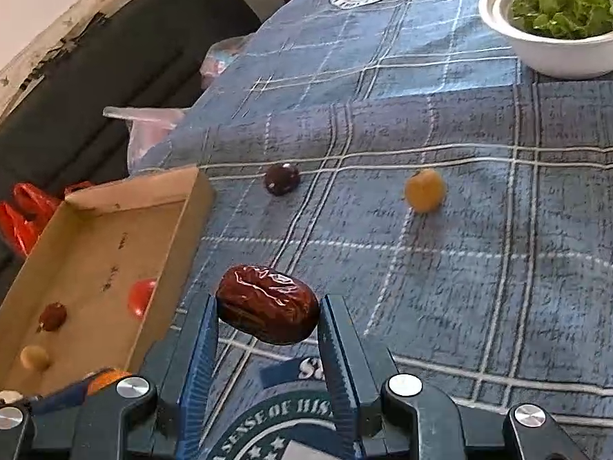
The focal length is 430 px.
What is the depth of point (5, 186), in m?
1.072
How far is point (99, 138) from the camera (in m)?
1.165
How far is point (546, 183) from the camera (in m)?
0.218
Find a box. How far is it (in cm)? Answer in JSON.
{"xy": [117, 234], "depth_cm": 42.2}
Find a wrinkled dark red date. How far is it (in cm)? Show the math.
Pixel: (262, 302)
Edge pixels: (254, 335), (281, 273)
Span in pixels = √((281 − 254)² + (335 − 273)²) = 68 px
True span ≈ 2.0 cm
Depth = focal length × true span / span in pixels = 430 × 2.0 / 68 = 12.6 cm
